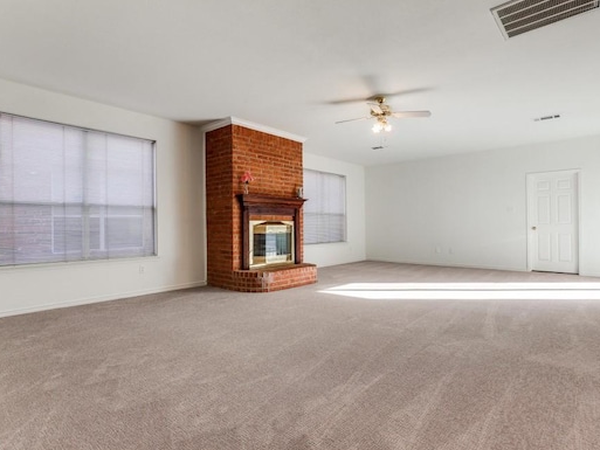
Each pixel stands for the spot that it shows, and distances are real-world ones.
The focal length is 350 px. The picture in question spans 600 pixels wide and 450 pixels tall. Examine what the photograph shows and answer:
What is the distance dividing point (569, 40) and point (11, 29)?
15.1ft

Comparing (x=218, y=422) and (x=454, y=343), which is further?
(x=454, y=343)

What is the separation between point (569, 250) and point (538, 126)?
247 centimetres

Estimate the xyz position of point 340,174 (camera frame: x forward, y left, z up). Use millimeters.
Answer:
(8405, -1022, 1234)

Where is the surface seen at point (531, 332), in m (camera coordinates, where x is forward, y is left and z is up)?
(2.93, -2.05, -0.95)

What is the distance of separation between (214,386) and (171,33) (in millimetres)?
2704

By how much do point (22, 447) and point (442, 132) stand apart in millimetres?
6008

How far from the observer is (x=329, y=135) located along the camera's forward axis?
5974mm

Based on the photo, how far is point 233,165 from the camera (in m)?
5.23

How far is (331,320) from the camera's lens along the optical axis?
349 centimetres

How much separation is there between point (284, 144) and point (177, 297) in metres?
2.99

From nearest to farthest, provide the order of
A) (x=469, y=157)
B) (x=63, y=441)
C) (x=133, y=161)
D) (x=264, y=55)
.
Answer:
(x=63, y=441) < (x=264, y=55) < (x=133, y=161) < (x=469, y=157)

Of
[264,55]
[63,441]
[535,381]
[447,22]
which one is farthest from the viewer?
[264,55]

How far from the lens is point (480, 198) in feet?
23.3

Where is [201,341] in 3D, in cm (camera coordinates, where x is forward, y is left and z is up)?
(297, 81, -98)

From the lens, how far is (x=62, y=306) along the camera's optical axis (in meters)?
4.32

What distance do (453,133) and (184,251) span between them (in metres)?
4.84

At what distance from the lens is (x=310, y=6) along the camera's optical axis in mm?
2474

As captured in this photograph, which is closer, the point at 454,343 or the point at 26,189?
the point at 454,343

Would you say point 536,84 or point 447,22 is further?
point 536,84

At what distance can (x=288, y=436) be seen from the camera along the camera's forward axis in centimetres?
162

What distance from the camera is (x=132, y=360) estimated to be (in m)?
2.62

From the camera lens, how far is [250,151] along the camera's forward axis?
17.9 feet
